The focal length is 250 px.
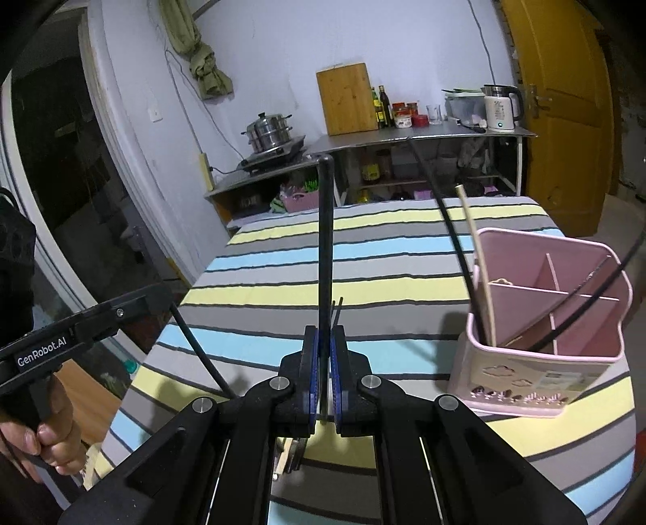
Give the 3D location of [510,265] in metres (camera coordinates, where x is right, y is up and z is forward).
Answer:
(0.167, 0.005, 0.172)

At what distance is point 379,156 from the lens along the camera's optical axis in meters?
1.346

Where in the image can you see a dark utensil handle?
(325, 242)

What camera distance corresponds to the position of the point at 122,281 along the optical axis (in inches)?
92.32

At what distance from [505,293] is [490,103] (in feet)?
3.853

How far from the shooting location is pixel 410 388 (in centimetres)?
22.2

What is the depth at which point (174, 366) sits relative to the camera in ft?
1.089

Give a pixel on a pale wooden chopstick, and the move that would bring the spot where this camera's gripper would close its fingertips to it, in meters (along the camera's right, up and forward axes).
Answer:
[484,278], offset (0.110, 0.031, 0.014)

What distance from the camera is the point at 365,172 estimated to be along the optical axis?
1.404 meters

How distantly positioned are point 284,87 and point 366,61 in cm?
53.8

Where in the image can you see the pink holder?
(543, 326)

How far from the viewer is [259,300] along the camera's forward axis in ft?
1.325

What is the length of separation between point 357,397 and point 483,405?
19.1 centimetres

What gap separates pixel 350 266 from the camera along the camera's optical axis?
40.2cm

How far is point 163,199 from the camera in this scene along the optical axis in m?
1.067

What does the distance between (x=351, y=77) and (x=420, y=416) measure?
157.3cm

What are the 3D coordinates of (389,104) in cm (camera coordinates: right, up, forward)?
(40.2, 97.6, 118.0)

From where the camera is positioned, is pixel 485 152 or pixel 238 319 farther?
pixel 485 152

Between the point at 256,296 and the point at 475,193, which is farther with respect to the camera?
the point at 475,193

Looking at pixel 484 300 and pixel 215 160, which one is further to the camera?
pixel 215 160
